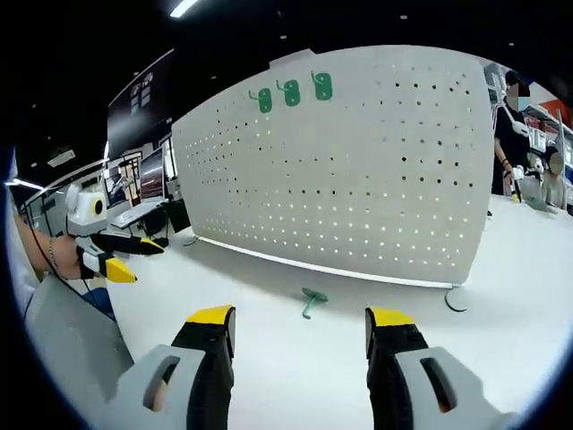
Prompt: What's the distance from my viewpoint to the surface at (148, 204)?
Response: Close to 71.2 cm.

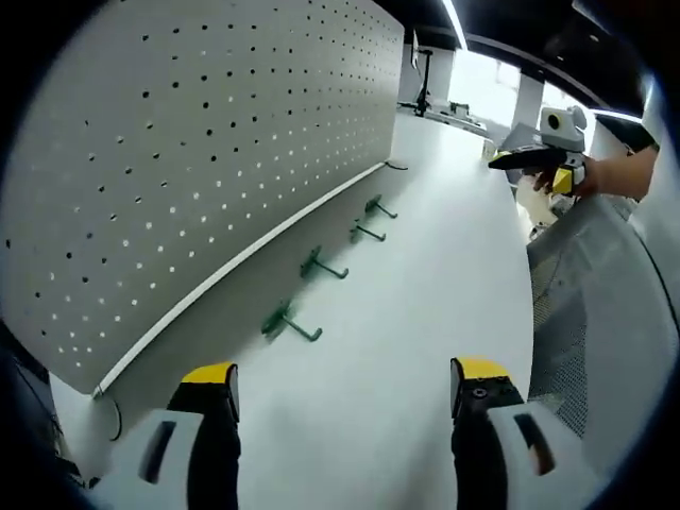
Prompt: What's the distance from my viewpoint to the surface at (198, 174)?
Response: Close to 15.7 cm.

